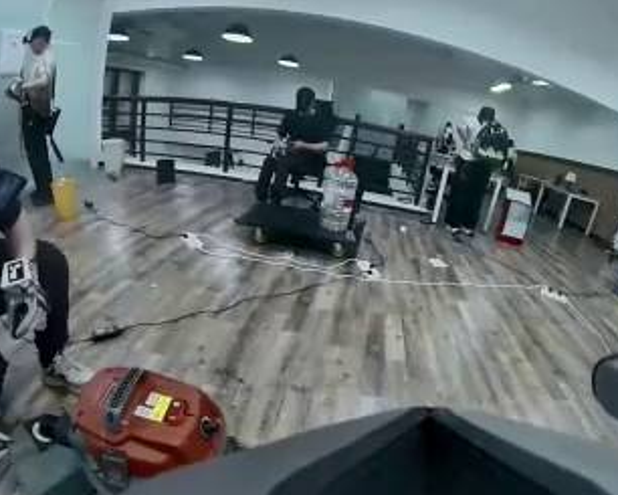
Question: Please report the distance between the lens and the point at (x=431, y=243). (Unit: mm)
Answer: It's 2875 mm away.

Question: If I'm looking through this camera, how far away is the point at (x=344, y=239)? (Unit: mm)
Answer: Its depth is about 2234 mm.

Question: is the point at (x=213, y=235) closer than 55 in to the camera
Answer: No

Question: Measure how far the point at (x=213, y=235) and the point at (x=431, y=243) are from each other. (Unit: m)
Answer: I get 2.002 m.

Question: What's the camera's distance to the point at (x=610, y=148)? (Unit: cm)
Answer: 354.8 cm from the camera.

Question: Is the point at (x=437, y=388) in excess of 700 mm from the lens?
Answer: Yes

